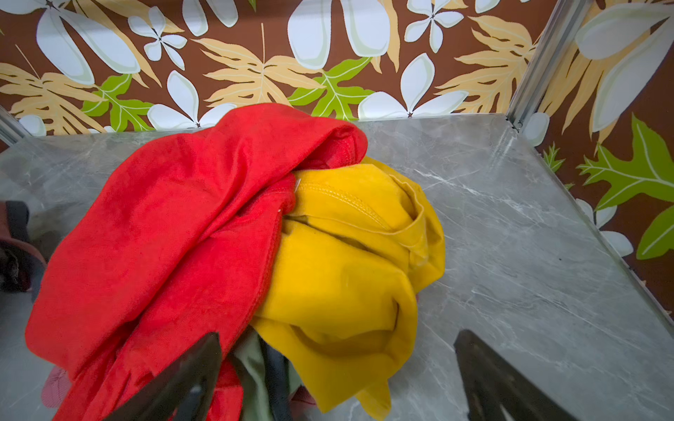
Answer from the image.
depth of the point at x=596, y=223 36.3 centimeters
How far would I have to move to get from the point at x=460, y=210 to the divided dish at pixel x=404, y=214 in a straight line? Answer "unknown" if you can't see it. unknown
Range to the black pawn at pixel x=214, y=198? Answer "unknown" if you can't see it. unknown
